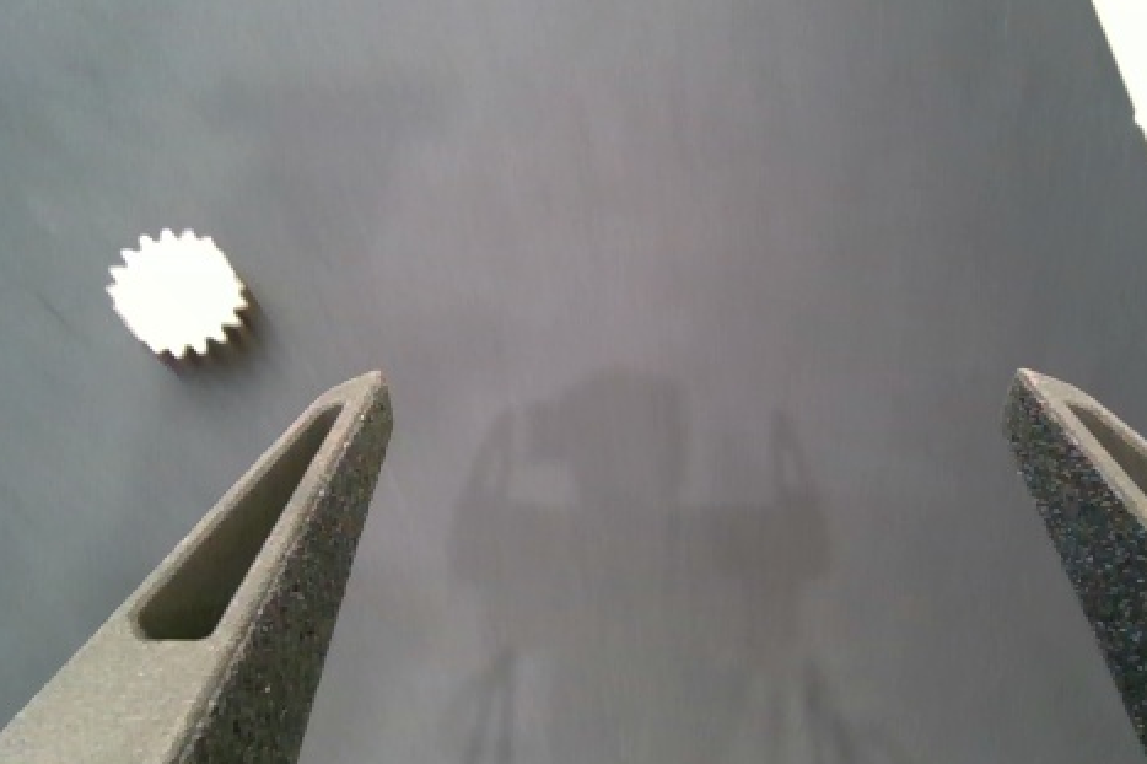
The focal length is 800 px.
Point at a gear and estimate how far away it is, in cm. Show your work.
Pixel: (180, 300)
Edge pixels: (132, 332), (230, 262)
Span in pixels = sqrt((230 - 132)^2 + (332 - 262)^2) = 120 px
True span ≈ 4.2 cm
Distance = focal length * true span / span in pixels = 800 * 4.2 / 120 = 28.0 cm
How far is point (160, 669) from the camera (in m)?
0.073
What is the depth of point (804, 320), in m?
0.324
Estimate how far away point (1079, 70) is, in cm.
38.3
